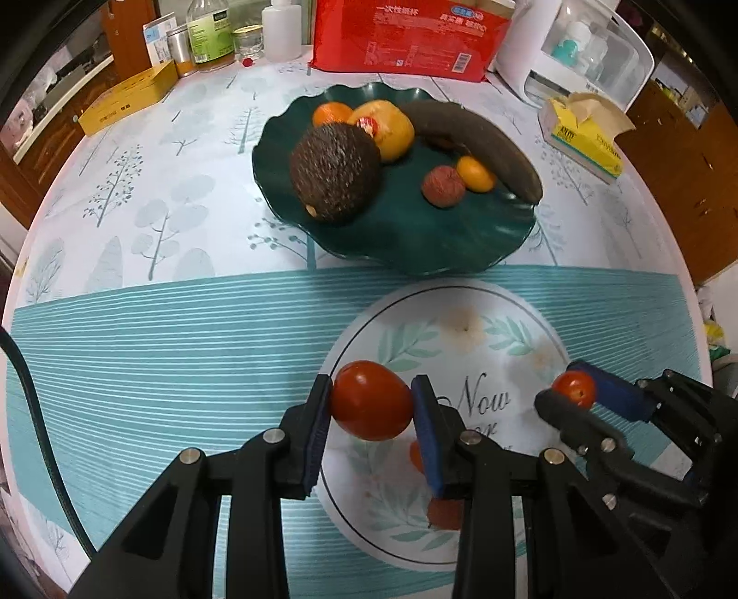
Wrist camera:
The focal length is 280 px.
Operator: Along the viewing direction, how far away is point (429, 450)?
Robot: 83 mm.
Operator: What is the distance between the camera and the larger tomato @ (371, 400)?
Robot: 108 mm.
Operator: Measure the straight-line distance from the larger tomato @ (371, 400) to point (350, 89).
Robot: 298 mm.
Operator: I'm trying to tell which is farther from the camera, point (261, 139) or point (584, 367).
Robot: Point (261, 139).
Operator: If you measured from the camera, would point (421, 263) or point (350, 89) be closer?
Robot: Point (421, 263).
